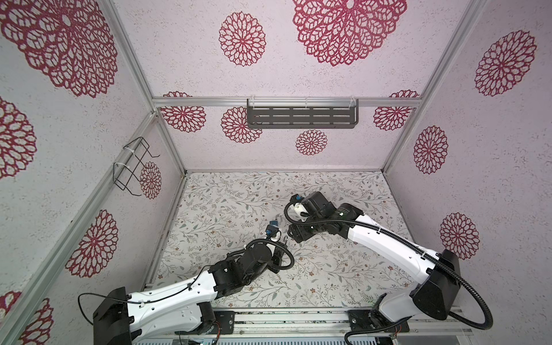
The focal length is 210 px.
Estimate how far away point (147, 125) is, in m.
0.89
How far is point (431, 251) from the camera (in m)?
0.45
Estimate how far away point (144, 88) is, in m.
0.88
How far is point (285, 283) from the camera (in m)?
0.84
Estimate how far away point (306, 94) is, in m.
0.94
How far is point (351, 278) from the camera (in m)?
0.85
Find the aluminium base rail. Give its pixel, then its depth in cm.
(324, 322), 76.6 cm
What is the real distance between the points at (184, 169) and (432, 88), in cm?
127.7
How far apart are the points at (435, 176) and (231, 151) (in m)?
0.97
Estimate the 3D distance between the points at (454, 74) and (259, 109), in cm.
78.4
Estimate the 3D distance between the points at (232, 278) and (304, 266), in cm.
41.7
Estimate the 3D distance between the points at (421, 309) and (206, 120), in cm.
105.3
